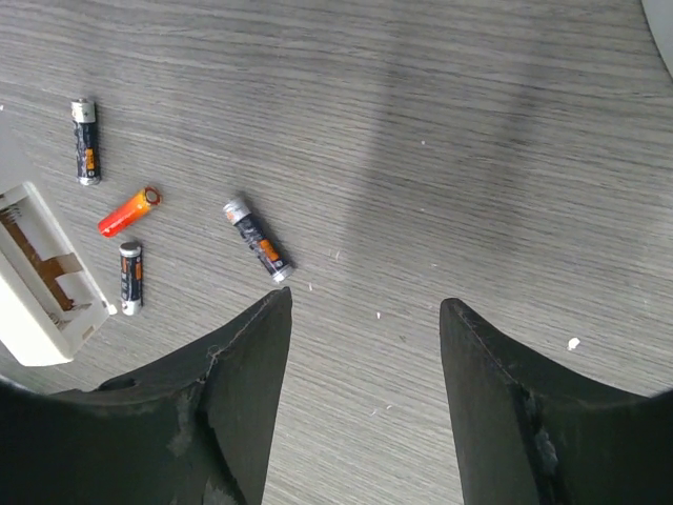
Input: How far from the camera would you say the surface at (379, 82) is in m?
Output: 0.168 meters
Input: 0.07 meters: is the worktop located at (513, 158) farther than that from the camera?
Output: Yes
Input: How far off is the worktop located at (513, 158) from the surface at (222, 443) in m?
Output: 0.129 meters
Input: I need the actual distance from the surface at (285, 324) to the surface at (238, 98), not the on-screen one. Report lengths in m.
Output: 0.107 meters
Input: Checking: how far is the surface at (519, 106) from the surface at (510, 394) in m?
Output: 0.112 meters
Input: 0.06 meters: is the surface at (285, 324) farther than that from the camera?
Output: Yes
